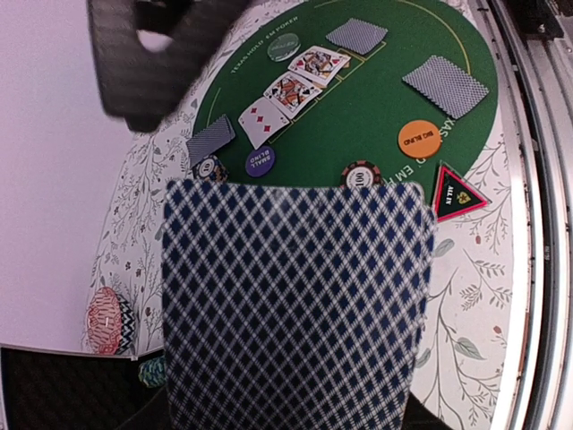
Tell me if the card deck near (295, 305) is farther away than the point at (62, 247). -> No.
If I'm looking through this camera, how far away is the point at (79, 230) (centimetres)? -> Looks like 53.4 centimetres.
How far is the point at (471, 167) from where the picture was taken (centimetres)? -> Roughly 27.4 centimetres from the viewpoint.
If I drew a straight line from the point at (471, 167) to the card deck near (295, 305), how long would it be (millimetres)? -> approx 294 millimetres
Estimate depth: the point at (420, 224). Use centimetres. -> It's about 6.0 centimetres away.
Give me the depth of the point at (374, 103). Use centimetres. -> Looks like 35.3 centimetres.
